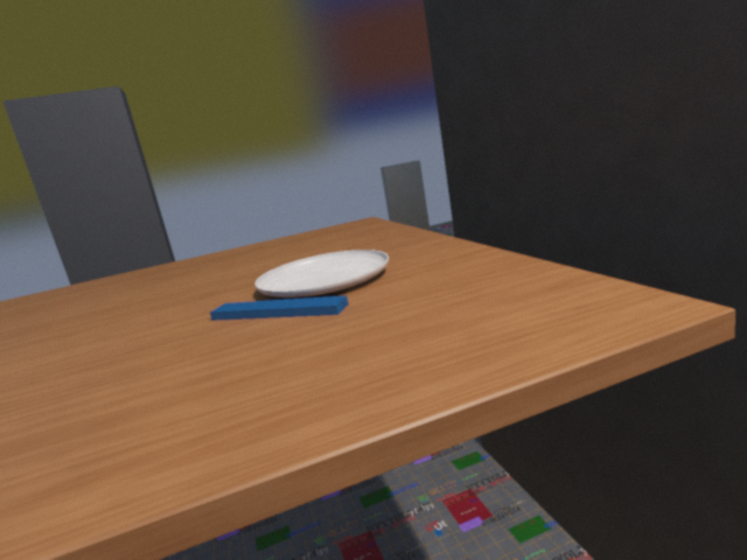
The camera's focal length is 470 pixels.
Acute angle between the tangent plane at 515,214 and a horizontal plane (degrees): 90°
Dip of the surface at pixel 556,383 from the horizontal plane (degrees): 90°
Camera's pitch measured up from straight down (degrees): 74°
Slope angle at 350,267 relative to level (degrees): 2°
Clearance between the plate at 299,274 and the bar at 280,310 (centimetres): 1.0 cm
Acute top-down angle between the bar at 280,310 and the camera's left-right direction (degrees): 19°
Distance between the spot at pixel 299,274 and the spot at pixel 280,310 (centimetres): 19.7 cm
